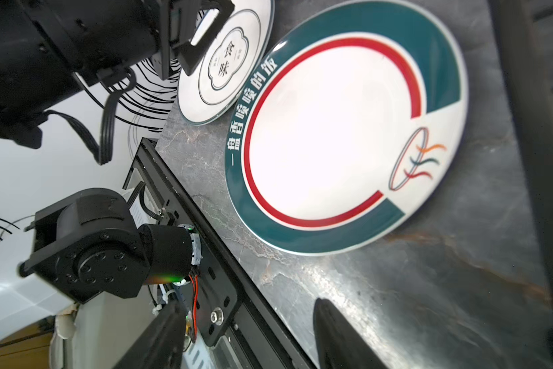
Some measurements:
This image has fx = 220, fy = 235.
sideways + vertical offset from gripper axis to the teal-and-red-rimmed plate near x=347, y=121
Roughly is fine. Right by 8 cm and up by 5 cm
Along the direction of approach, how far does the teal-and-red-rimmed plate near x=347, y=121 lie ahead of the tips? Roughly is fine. 12 cm
